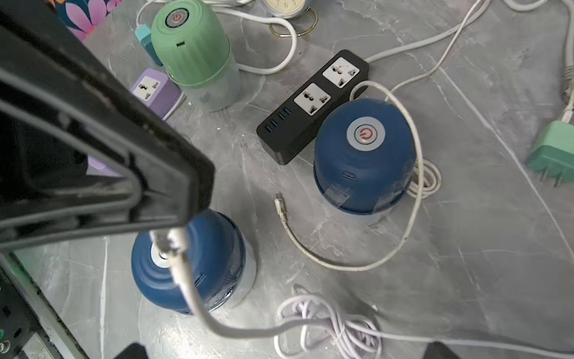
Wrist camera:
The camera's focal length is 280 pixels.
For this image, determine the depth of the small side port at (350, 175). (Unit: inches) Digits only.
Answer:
8.5
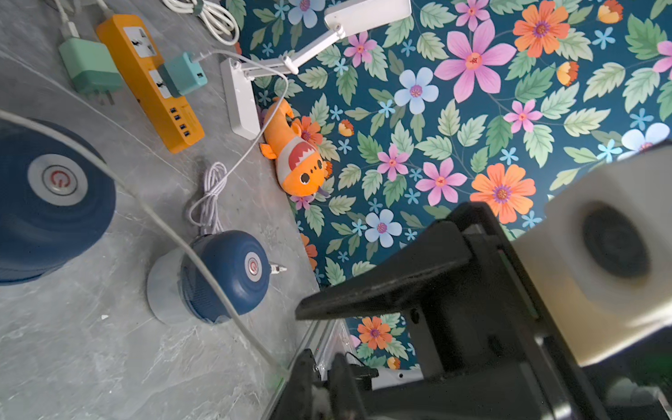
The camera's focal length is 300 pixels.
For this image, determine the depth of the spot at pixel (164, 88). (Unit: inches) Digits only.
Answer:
15.0
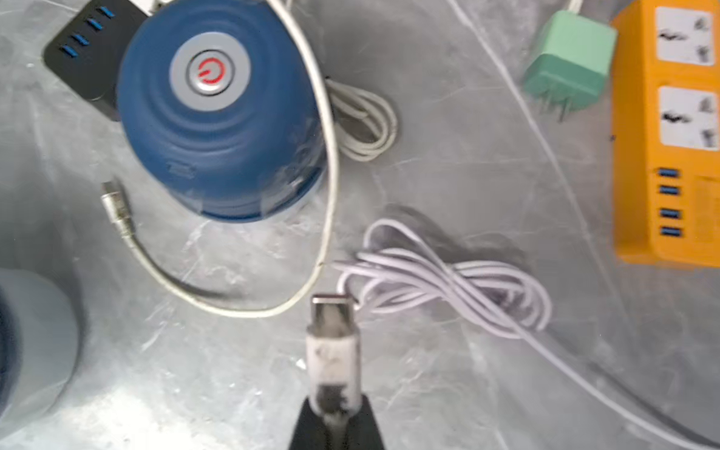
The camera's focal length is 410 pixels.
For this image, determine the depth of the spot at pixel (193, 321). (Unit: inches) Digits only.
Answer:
9.5
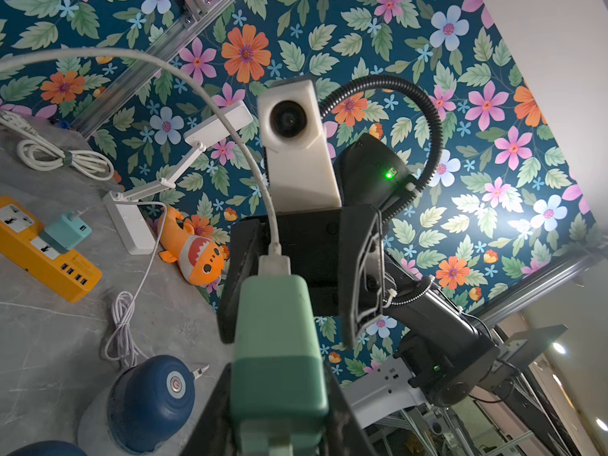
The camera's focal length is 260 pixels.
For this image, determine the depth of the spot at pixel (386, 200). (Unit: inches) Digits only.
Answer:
10.0
